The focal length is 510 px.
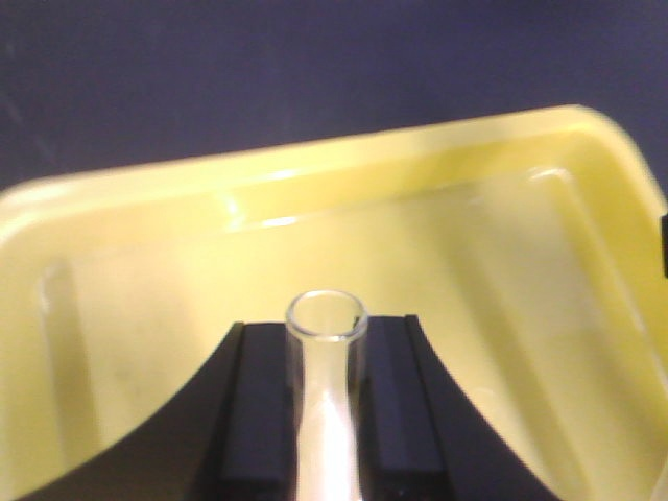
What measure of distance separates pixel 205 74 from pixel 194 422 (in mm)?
225

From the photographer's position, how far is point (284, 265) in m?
0.25

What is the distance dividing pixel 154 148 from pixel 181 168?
0.04m

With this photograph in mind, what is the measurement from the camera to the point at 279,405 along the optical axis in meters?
0.08

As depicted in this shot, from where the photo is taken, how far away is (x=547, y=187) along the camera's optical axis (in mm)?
311

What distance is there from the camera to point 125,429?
206mm

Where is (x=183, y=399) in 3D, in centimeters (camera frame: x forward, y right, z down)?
(8.2, -2.2, 2.7)

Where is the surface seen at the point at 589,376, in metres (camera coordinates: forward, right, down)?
(0.277, 0.142, 0.078)

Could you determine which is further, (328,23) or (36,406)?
(328,23)

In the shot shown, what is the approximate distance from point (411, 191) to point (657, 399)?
17.3 centimetres

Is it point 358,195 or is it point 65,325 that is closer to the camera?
point 65,325

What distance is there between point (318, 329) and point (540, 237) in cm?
23.2

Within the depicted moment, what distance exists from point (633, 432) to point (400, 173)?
0.596 ft

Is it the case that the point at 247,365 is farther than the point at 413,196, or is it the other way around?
the point at 413,196

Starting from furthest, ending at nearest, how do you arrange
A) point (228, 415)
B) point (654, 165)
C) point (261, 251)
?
point (654, 165), point (261, 251), point (228, 415)

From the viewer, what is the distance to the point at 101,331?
21.5 centimetres

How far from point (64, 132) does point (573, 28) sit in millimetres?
341

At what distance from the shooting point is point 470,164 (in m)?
0.29

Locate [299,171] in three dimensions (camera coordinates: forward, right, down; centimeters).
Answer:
(23.6, -1.0, -2.6)

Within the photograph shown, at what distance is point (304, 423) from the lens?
106mm

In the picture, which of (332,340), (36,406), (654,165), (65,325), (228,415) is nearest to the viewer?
(228,415)

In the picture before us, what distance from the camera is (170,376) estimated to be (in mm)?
217

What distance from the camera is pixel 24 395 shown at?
0.18 meters
